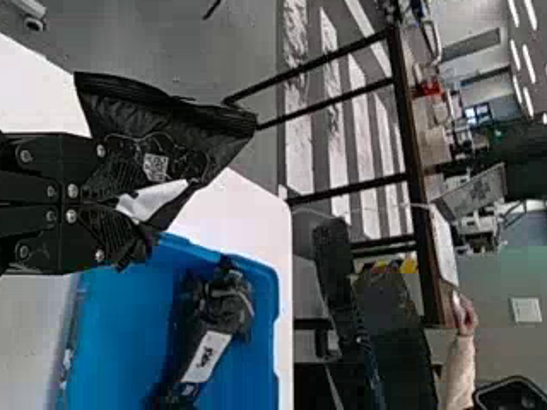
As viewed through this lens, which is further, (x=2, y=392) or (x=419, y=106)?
(x=419, y=106)

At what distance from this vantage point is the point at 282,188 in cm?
239.0

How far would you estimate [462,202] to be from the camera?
4.310 feet

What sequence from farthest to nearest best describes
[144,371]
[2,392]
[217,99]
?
[217,99] → [144,371] → [2,392]

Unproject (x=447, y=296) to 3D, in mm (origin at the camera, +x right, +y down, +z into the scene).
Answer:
(545, 289, 1179)

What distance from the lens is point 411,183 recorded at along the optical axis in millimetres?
1297

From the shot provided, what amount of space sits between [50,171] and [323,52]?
3825 millimetres

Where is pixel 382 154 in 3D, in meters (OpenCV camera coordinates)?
(1.324, -0.619, 4.570)

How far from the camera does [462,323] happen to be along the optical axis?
4.013 ft

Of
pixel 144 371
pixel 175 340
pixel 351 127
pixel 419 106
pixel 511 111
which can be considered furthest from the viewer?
pixel 511 111

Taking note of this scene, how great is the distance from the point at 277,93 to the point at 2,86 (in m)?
2.35

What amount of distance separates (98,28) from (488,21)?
27.253ft

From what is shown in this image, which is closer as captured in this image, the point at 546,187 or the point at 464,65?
the point at 546,187

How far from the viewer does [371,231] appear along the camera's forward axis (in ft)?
12.25

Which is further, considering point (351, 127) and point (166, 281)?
point (351, 127)

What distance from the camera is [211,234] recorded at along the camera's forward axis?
594 mm

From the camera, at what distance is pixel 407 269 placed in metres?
2.37

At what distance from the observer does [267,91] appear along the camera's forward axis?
2.48 m

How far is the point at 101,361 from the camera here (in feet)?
1.32

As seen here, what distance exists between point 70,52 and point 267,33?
1668mm

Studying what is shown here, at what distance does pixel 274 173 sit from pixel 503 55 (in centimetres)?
753.6

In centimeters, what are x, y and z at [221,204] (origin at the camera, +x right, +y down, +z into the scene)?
(-9.0, -0.2, 63.4)

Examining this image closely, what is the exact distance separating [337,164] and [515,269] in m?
1.60
